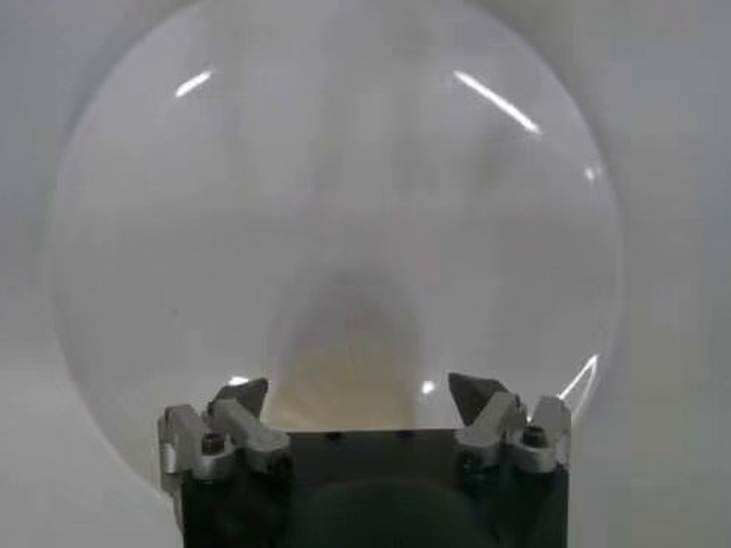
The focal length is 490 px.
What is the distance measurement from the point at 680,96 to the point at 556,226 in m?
0.117

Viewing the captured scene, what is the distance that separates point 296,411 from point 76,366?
0.123m

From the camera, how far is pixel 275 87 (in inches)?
11.19

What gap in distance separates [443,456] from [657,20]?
0.309 metres

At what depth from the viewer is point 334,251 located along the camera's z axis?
291 millimetres

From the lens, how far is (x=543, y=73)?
0.282 m

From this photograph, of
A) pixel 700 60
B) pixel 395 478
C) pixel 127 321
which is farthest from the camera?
pixel 700 60

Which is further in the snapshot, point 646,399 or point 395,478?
point 646,399

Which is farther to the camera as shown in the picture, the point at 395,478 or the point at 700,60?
the point at 700,60

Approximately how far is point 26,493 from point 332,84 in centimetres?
29.8

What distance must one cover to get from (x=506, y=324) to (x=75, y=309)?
24.3 centimetres

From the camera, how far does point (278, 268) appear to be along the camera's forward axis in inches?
11.35

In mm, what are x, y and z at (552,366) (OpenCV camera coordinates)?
(111, 55, 296)

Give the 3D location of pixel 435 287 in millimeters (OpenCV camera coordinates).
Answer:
(41, 8, 295)

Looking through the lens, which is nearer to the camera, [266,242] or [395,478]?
[395,478]

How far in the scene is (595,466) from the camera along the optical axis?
29.9cm

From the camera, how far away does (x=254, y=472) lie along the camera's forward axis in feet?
0.469

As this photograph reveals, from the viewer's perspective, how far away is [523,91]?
286 mm

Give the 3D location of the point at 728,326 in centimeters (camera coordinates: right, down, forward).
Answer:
(22.3, 3.2, 30.7)

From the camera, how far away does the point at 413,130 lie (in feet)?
0.965

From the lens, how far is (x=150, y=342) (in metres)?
0.277

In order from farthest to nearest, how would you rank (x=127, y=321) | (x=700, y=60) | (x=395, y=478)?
1. (x=700, y=60)
2. (x=127, y=321)
3. (x=395, y=478)

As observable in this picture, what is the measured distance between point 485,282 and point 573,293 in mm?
53
